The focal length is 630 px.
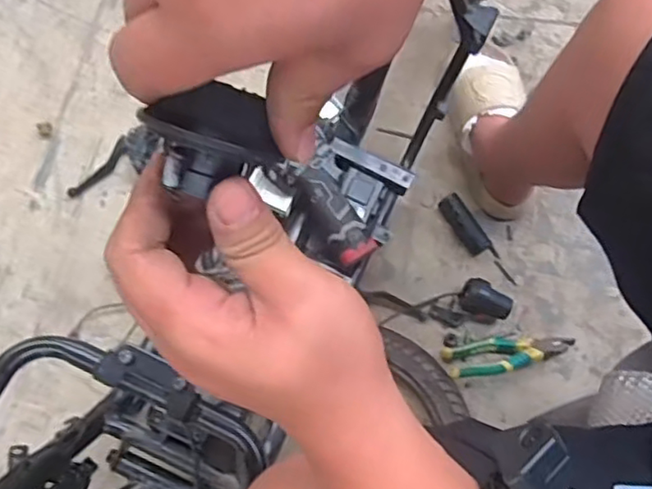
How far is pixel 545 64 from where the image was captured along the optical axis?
1016 mm

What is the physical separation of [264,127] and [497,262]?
76.6 centimetres

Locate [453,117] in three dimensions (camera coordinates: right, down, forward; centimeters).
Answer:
(19.5, -19.4, 95.0)

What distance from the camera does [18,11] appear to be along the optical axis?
105.1cm

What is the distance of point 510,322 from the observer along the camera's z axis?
907mm

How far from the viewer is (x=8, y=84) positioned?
1020 millimetres

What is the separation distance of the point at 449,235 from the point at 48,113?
0.65m

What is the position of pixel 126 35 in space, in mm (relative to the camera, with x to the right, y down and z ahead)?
(-62, -65, 199)

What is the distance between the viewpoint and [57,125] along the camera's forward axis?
1.00 metres

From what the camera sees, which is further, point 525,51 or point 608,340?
point 525,51

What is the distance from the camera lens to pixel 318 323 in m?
0.24

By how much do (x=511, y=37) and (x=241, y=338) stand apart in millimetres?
945

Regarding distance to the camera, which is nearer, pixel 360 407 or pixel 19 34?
pixel 360 407

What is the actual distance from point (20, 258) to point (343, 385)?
0.84 m

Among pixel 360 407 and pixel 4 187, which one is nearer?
pixel 360 407

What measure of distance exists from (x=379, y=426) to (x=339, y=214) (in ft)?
1.85

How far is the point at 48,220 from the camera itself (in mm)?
966

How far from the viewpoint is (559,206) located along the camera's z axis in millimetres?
949

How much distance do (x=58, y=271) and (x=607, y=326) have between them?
0.81 metres

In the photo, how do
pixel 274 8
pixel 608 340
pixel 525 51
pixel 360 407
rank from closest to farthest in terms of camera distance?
pixel 274 8 → pixel 360 407 → pixel 608 340 → pixel 525 51

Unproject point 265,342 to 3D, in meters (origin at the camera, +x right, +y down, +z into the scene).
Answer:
(-0.022, 0.036, 0.234)

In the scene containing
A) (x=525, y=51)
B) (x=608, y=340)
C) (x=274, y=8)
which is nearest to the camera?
(x=274, y=8)

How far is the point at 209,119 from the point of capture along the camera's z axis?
0.726ft
